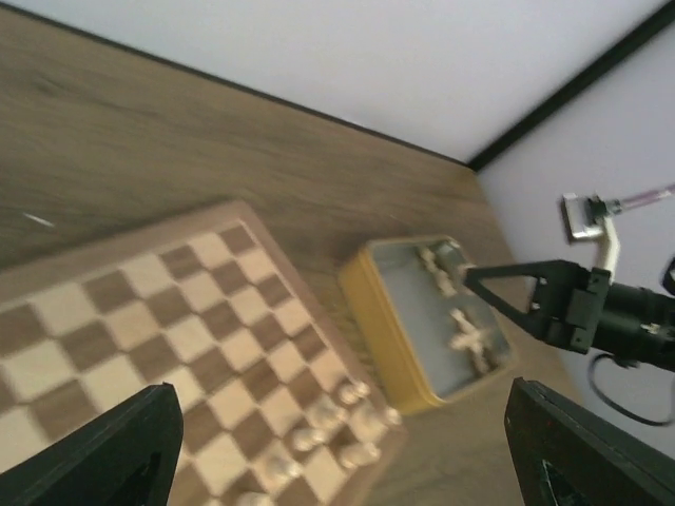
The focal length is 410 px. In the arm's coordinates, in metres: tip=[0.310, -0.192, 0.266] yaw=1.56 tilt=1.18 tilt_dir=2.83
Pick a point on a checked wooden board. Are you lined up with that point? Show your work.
Checked wooden board: at (193, 303)
Going straight down, the gripper lands at: (125, 503)
Gap right in the image: about 0.011 m
Gap up in the image: about 0.143 m
Image right, in the arm's axes = (cos(yaw), sin(yaw)) = (cos(1.56), sin(1.56)) = (0.011, 1.000)
Image up, in the arm's axes = (-sin(yaw), cos(yaw)) = (-1.000, 0.011)
Move = gap right * image right + gap up * image up = 0.011 * (0.011, 1.000) + 0.143 * (-1.000, 0.011) = (-0.143, 0.013) m
Goal = tip + move = (0.310, -0.192) + (-0.143, 0.013) = (0.167, -0.179) m
Length of the move = sqrt((-0.143)^2 + 0.013^2) = 0.144 m
Lined up (within 0.02 m)? 0.144 >= 0.02, so no
